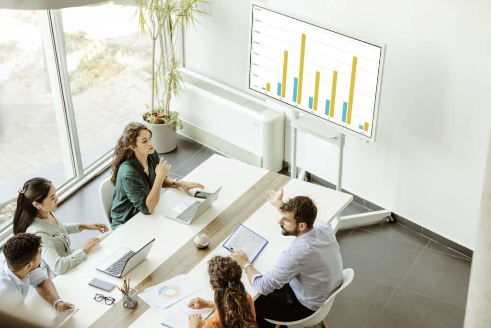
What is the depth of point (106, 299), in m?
3.057
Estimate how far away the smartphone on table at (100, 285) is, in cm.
313.9
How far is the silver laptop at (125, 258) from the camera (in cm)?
328.1
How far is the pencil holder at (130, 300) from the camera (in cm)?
299.2
